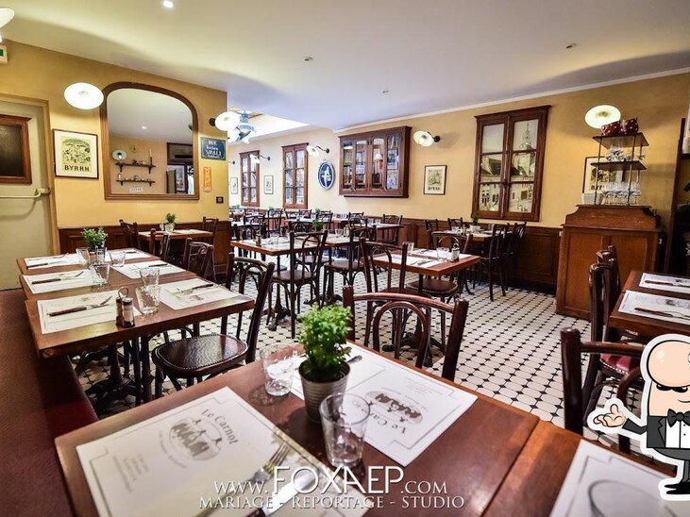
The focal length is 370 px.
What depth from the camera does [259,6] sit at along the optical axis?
3013 mm

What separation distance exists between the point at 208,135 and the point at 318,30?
244 centimetres

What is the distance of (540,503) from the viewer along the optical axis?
632mm

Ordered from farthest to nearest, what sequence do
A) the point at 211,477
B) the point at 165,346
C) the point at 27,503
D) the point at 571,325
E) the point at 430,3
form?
1. the point at 571,325
2. the point at 430,3
3. the point at 165,346
4. the point at 27,503
5. the point at 211,477

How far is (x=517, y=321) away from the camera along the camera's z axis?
3914 mm

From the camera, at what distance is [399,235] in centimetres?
706

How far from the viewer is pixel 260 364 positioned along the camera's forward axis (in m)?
1.07

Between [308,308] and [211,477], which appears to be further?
[308,308]

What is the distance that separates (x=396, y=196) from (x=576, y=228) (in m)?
3.48

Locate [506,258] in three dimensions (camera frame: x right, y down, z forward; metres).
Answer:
(2.18, 0.01, 5.14)

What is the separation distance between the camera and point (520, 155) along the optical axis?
555 centimetres

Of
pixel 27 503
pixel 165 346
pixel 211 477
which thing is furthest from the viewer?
pixel 165 346

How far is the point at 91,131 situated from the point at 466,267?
4.44 meters

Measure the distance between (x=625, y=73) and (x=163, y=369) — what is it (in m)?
5.64

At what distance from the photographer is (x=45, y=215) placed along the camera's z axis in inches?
167

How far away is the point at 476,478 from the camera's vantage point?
681 millimetres

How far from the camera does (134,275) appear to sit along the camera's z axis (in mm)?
2124

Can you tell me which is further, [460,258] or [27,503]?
[460,258]

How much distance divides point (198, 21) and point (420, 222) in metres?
4.62

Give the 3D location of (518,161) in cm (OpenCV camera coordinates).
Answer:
(254, -142, 558)

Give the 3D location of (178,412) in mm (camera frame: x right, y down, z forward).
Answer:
(-378, 350, 831)

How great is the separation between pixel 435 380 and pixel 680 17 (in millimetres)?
4027

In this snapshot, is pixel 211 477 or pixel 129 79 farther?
pixel 129 79
